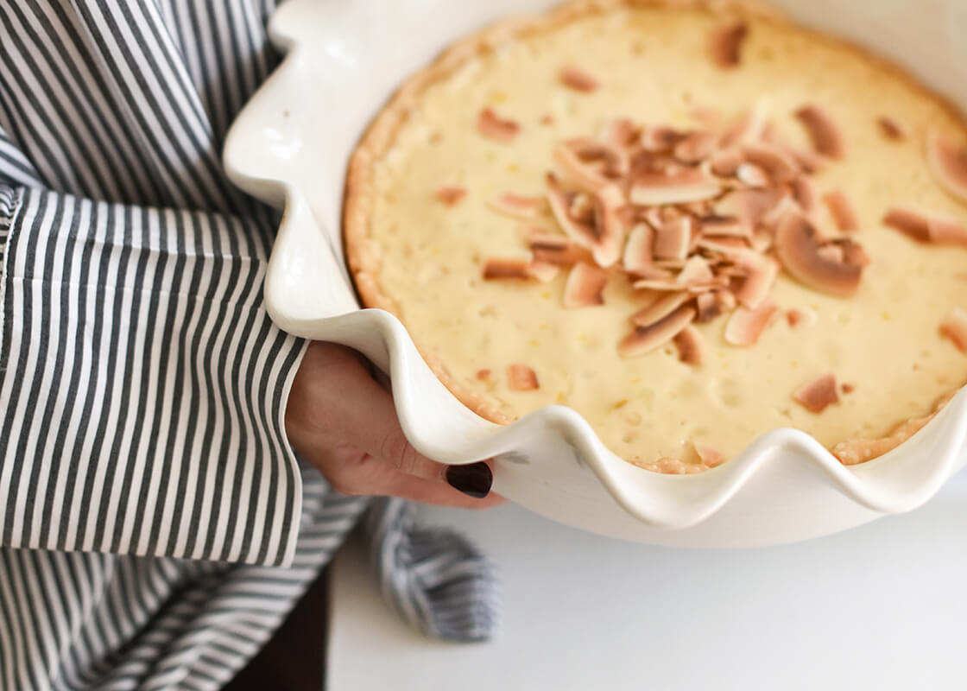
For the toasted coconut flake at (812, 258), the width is 0.016 meters.
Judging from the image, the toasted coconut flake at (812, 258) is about 0.036 meters long.
